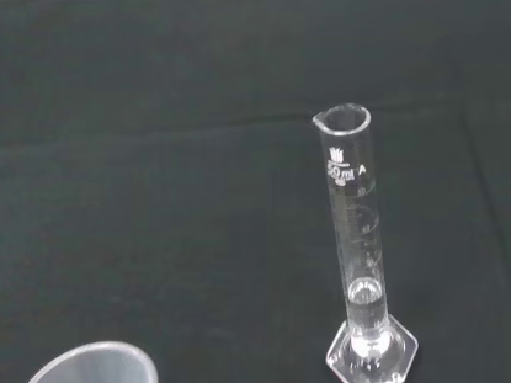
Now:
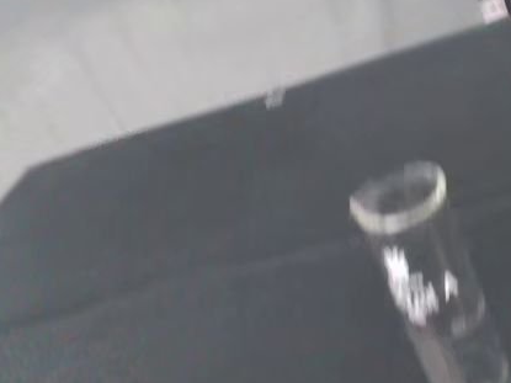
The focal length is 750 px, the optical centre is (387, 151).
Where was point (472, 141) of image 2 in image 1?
[337, 66]
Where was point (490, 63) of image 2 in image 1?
[356, 2]
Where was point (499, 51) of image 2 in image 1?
out of view
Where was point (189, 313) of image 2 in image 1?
[94, 167]
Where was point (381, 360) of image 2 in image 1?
[260, 218]
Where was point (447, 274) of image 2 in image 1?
[361, 162]
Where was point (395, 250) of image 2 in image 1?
[337, 146]
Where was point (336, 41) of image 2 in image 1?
out of view
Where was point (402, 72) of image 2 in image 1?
out of view
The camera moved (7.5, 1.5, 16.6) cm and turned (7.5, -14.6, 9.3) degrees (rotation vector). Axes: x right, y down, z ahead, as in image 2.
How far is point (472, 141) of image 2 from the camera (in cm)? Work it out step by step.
Same point in image 1: (337, 66)
Lens distortion: small
Without the rotation = (337, 66) rotated by (-7.5, 14.6, -9.3) degrees = (524, 158)
Disparity in x = 524 − 472 = 52 px
Pixels from centre = 524 − 387 = 137 px
Depth = (focal length × move right − pixels from centre × move ahead) / disparity = (750 × 7.5 − 137 × 16.6) / 52 = (5625 − 2274.2) / 52 = 3350.8 / 52 = 64.4 cm
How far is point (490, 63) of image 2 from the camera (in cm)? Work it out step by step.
Same point in image 1: (356, 2)
Lens distortion: small
Without the rotation = (356, 2) rotated by (-7.5, 14.6, -9.3) degrees = (532, 92)
Disparity in x = 532 − 490 = 42 px
Pixels from centre = 532 − 387 = 145 px
Depth = (focal length × move right − pixels from centre × move ahead) / disparity = (750 × 7.5 − 145 × 16.6) / 42 = (5625 − 2407) / 42 = 3218 / 42 = 76.6 cm
